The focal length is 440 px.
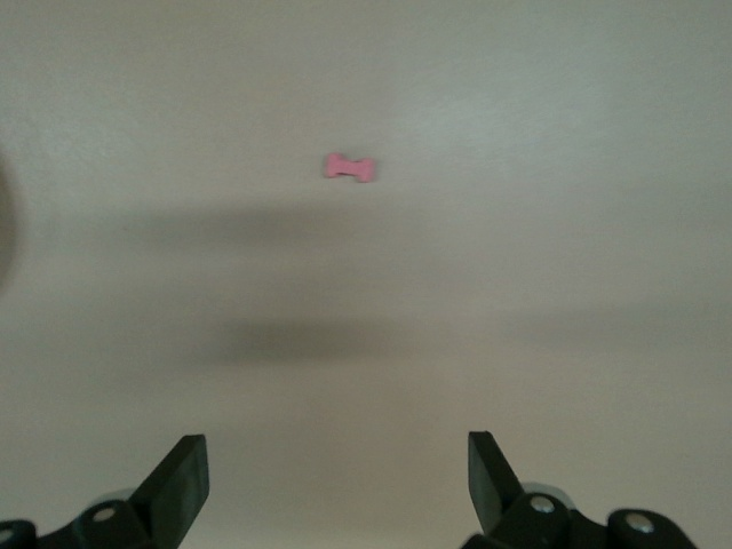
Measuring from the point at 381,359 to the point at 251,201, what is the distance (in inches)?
6.00

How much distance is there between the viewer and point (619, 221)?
30.9cm

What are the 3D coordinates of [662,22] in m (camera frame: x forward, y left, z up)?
(0.277, -0.185, 0.160)

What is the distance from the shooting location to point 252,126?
0.301 metres

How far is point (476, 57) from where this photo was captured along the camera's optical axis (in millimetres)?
285

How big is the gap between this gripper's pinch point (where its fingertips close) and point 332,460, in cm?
22.4

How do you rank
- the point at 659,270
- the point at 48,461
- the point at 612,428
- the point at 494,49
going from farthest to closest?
the point at 48,461 > the point at 612,428 > the point at 659,270 > the point at 494,49

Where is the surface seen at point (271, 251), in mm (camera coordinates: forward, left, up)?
(323, 71, 18)

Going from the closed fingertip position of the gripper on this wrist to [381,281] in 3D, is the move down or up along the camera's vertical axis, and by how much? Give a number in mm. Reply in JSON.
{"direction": "up", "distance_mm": 56}

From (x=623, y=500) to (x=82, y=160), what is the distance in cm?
49.9

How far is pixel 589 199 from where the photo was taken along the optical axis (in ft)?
1.002

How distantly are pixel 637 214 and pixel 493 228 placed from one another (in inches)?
3.95

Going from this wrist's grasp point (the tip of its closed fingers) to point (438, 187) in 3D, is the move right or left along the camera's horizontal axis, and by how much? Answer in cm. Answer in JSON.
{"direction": "right", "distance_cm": 5.9}

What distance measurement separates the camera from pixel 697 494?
36.3cm

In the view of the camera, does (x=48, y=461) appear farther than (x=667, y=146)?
Yes

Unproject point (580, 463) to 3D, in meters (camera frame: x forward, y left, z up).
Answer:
(0.359, -0.173, -0.154)

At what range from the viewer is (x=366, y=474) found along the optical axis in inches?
14.53

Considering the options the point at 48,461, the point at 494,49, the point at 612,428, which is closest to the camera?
the point at 494,49

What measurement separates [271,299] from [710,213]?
318 millimetres

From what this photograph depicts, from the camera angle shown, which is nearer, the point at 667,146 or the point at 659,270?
the point at 667,146

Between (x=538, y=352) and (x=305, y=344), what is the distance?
17.7 cm

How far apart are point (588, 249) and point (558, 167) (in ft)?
0.208

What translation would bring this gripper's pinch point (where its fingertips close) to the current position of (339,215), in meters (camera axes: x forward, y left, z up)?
(0.151, 0.010, 0.103)

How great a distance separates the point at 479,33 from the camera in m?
0.281

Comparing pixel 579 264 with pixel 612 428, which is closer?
pixel 579 264

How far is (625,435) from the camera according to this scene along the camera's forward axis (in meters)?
0.351

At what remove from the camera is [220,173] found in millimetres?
310
